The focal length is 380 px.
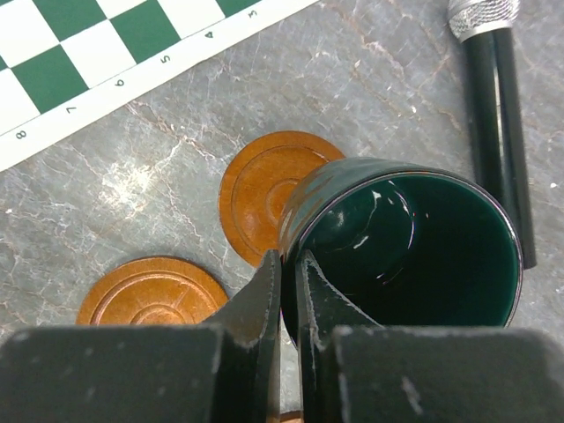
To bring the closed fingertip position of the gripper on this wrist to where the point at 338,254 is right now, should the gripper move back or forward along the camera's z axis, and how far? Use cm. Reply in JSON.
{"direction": "forward", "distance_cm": 5.4}

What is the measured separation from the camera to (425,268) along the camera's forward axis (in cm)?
18.0

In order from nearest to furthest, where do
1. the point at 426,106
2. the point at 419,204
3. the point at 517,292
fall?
the point at 517,292, the point at 419,204, the point at 426,106

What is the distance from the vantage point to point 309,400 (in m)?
0.061

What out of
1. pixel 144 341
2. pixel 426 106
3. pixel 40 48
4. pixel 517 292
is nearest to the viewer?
pixel 144 341

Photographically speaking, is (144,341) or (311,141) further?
(311,141)

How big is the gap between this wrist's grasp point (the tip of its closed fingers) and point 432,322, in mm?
69

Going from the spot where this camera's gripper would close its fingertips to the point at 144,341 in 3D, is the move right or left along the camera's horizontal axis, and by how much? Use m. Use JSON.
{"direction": "left", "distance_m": 0.016}

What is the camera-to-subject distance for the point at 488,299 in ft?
0.468

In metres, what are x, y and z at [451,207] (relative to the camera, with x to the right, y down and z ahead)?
(0.070, -0.002, 0.155)

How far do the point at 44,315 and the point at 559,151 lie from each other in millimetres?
439

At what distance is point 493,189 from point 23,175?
1.141 ft

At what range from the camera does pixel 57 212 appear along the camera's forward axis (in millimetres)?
270

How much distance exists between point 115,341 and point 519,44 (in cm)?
39.8

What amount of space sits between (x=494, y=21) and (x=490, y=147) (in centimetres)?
9.2

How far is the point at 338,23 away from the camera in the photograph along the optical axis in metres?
0.299

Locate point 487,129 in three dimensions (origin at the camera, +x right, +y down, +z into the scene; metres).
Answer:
(0.161, -0.064, 0.291)

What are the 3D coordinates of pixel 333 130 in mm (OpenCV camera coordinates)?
(41, -64, 299)

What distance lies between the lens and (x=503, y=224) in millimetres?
132

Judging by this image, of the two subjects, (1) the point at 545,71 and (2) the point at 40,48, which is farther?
(1) the point at 545,71

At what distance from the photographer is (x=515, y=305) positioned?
13.3cm

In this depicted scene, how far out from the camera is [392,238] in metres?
0.198

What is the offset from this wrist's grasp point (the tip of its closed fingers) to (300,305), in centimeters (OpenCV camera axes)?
(0.1, 0.5, -5.9)

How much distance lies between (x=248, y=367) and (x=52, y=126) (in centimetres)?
28.0

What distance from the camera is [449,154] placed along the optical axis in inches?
12.39

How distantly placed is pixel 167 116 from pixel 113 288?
5.03 inches

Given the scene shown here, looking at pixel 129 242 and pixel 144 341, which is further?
pixel 129 242
